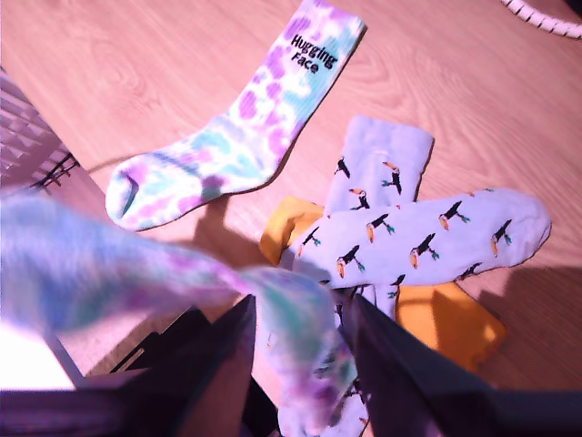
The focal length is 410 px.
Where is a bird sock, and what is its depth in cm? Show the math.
Pixel: (461, 236)
Edge pixels: (293, 262), (549, 223)
Size in pixels = √((549 − 293)² + (262 − 223)²) = 259 px
Physical size ≈ 20.8 cm
Depth = focal length × physical size ÷ size in pixels = 410 × 20.8 ÷ 259 = 32.9 cm
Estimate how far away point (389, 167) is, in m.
0.377
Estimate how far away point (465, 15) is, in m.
0.396
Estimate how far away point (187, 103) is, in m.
0.438
